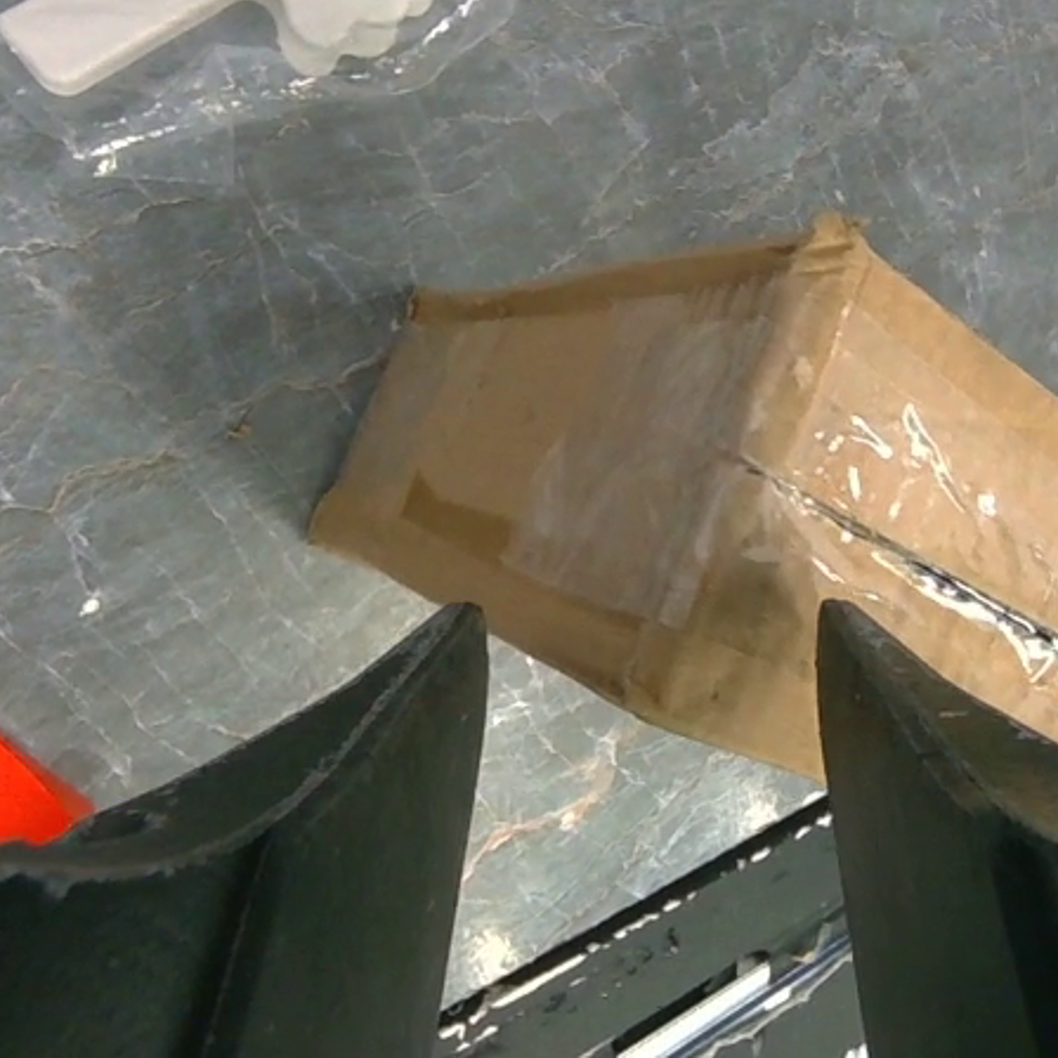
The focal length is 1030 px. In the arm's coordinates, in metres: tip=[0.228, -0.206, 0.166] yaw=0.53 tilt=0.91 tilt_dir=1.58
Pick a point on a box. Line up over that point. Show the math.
Box: pixel (697, 442)
Spot straight below the gripper: (647, 621)
Gap right in the picture ≈ 0.010 m
Gap up in the picture ≈ 0.025 m
Picture right, in the arm's axes = (cos(yaw), sin(yaw)) = (cos(0.53), sin(0.53)) = (0.863, 0.506)
Picture up, in the arm's axes = (-sin(yaw), cos(yaw)) = (-0.506, 0.863)
Move = gap right * picture right + gap up * picture up = 0.010 * (0.863, 0.506) + 0.025 * (-0.506, 0.863) = (-0.004, 0.027) m
Goal = tip + move = (0.228, -0.206) + (-0.004, 0.027) = (0.224, -0.179) m
Length of the move = sqrt((-0.004)^2 + 0.027^2) = 0.027 m
Lined up before the move (within 0.02 m)? 0.027 >= 0.02, so no
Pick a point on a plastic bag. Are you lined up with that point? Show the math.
Plastic bag: pixel (190, 29)
Spot straight below the gripper: (647, 621)
Gap right in the picture ≈ -0.032 m
Gap up in the picture ≈ 0.117 m
Picture right, in the arm's axes = (cos(yaw), sin(yaw)) = (cos(0.53), sin(0.53)) = (0.863, 0.506)
Picture up, in the arm's axes = (-sin(yaw), cos(yaw)) = (-0.506, 0.863)
Move = gap right * picture right + gap up * picture up = -0.032 * (0.863, 0.506) + 0.117 * (-0.506, 0.863) = (-0.087, 0.085) m
Goal = tip + move = (0.228, -0.206) + (-0.087, 0.085) = (0.141, -0.121) m
Length of the move = sqrt((-0.087)^2 + 0.085^2) = 0.122 m
Lined up (within 0.02 m)? 0.122 >= 0.02, so no
